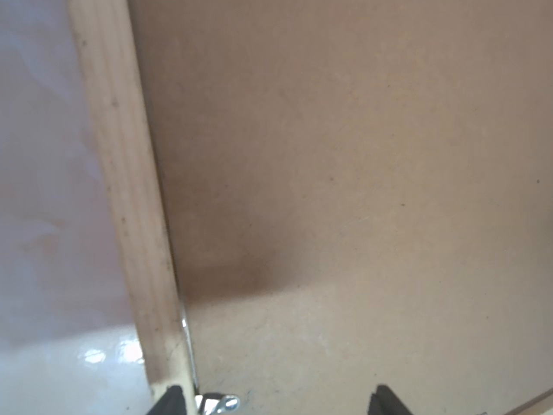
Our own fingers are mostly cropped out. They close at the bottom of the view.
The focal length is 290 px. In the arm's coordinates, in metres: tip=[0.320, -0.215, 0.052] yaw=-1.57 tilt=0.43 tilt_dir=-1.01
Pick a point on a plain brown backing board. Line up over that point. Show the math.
Plain brown backing board: pixel (392, 128)
Going straight down, the gripper lands at: (241, 337)
Error right in the image ~ 0.069 m
Error up in the image ~ 0.084 m
Image right, in the arm's axes = (cos(yaw), sin(yaw)) = (cos(-1.57), sin(-1.57)) = (0.001, -1.000)
Image up, in the arm's axes = (-sin(yaw), cos(yaw)) = (1.000, 0.001)
Move = error right * image right + error up * image up = 0.069 * (0.001, -1.000) + 0.084 * (1.000, 0.001) = (0.084, -0.069) m
Goal = tip + move = (0.320, -0.215) + (0.084, -0.069) = (0.404, -0.284) m
Length of the move = sqrt(0.084**2 + (-0.069)**2) = 0.109 m
Lined up before the move (within 0.02 m)? 0.109 >= 0.02, so no
